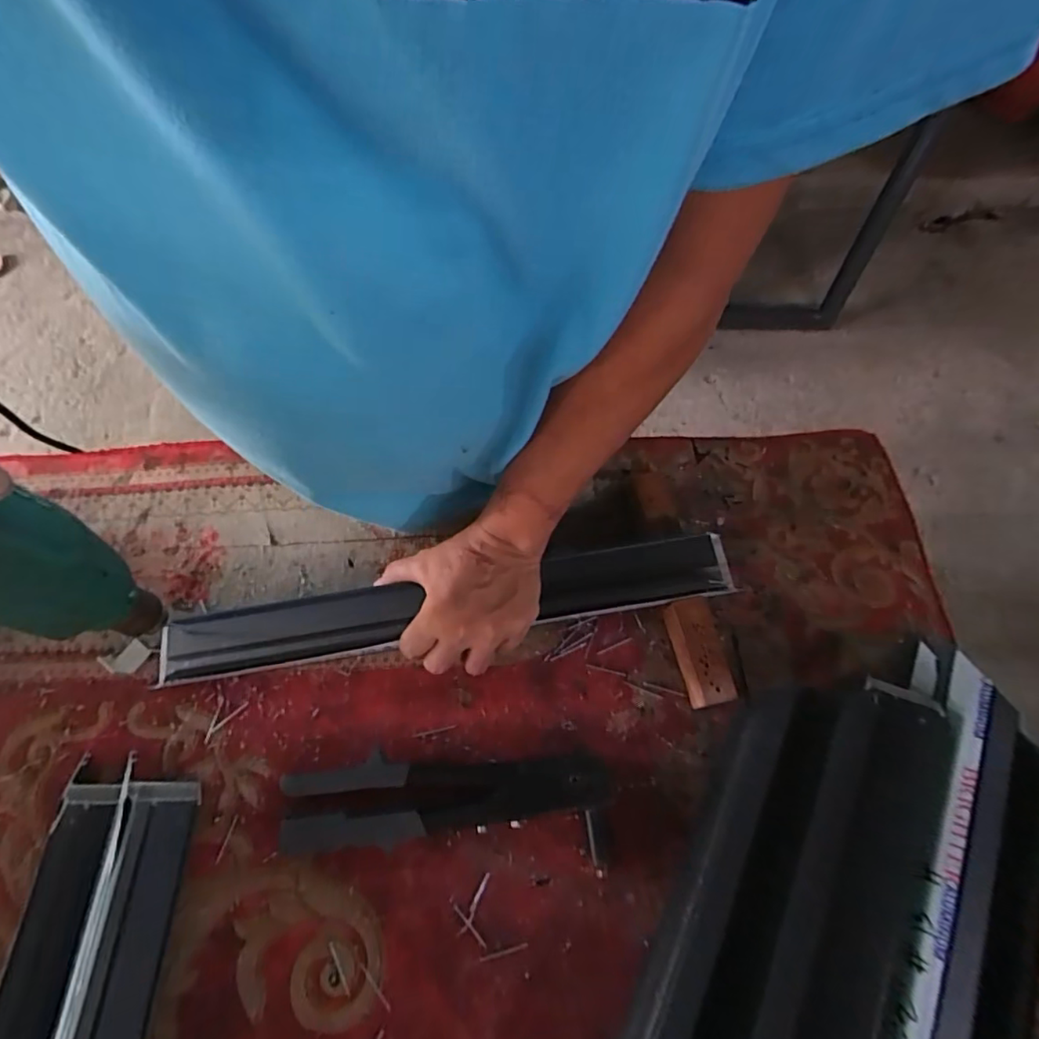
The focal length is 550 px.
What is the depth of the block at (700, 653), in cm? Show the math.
Edges: (683, 599), (718, 705)
Physical size ≈ 9.5 cm
Size in pixels = sqrt((718 - 683)^2 + (705 - 599)^2) = 112 px
Depth = focal length * physical size / size in pixels = 550 * 9.5 / 112 = 46.7 cm
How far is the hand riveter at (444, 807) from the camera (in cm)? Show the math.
Edges: (282, 790), (607, 803)
Physical size ≈ 25.1 cm
Size in pixels = sqrt((607 - 282)^2 + (803 - 790)^2) = 325 px
Depth = focal length * physical size / size in pixels = 550 * 25.1 / 325 = 42.5 cm
